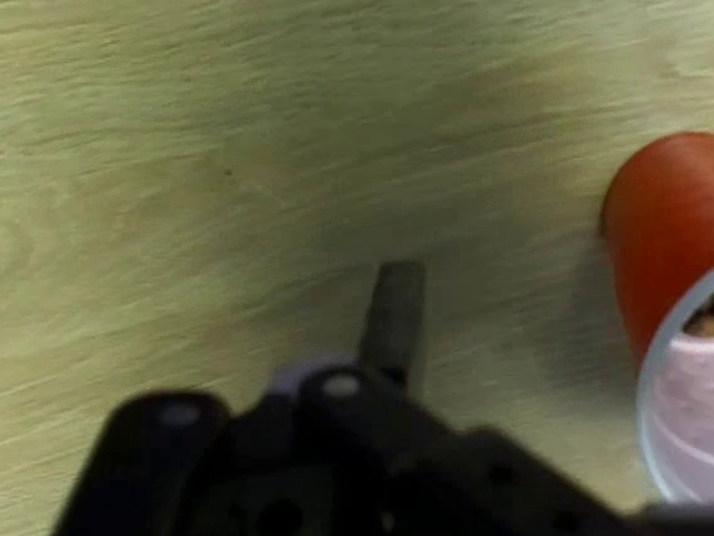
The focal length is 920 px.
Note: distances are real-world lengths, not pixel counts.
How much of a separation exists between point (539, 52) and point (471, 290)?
0.10 m

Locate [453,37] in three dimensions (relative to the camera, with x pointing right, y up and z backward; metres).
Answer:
(0.033, 0.079, -0.310)

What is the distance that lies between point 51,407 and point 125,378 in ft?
0.10

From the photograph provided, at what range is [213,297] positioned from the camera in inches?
14.06

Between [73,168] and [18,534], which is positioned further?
[18,534]

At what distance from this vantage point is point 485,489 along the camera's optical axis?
0.09 meters

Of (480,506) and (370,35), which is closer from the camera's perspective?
(480,506)

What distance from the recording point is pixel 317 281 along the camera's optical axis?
1.158 feet

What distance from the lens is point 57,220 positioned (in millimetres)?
345

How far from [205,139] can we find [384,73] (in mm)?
67

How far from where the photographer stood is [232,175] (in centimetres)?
33.5

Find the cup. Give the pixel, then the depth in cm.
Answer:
[694,217], 24.9 cm

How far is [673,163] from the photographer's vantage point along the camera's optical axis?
29.5 centimetres

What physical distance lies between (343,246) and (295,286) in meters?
0.03

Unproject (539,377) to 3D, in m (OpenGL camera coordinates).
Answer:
(0.074, -0.044, -0.370)

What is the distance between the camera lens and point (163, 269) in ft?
1.16

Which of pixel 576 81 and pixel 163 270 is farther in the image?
pixel 163 270

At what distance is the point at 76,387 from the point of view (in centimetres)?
37.6
